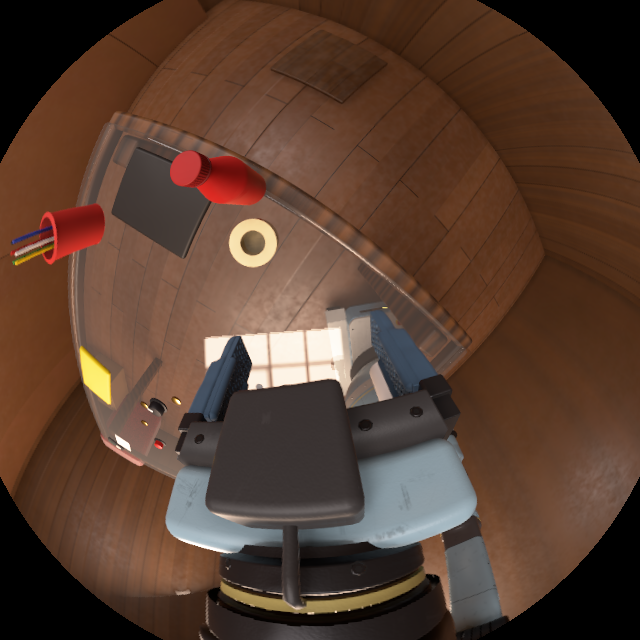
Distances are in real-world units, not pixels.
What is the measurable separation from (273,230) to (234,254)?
0.065 metres

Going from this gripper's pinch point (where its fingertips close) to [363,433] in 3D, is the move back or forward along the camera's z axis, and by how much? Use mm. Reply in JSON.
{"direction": "back", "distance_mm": 98}

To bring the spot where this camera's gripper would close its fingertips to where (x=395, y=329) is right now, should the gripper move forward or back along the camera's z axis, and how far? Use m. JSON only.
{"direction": "back", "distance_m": 0.034}

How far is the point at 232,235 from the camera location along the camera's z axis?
262 millimetres

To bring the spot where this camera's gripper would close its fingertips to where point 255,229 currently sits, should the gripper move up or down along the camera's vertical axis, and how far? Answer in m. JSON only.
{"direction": "up", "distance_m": 0.136}

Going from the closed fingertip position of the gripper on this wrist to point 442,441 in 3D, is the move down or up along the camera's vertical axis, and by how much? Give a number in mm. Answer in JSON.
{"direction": "down", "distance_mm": 22}

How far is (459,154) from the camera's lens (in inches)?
31.00

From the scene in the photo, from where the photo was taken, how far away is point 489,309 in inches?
51.26

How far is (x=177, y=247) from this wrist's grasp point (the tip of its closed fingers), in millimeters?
272

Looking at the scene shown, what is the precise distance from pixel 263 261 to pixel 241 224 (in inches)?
2.40

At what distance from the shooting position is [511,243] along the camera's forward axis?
41.26 inches

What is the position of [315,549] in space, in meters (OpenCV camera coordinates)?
(-0.001, 0.051, 0.028)

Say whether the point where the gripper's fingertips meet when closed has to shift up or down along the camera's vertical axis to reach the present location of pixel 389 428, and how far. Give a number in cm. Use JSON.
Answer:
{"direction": "down", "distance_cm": 2.0}

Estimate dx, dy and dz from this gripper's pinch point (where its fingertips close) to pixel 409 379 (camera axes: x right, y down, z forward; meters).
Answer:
(0.050, 0.012, -0.069)

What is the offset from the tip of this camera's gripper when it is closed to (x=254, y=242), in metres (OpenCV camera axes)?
(-0.086, -0.128, 0.133)

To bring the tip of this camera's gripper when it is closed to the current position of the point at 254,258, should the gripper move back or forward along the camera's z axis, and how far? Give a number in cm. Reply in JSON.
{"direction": "forward", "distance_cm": 12.4}

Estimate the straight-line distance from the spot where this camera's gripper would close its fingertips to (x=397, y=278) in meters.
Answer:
0.262

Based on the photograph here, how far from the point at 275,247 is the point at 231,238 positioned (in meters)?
0.064

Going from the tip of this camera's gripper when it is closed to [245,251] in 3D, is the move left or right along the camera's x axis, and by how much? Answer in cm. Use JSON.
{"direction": "left", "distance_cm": 9.7}

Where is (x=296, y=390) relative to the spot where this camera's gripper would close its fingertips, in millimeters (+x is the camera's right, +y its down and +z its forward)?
(3, 4, -105)
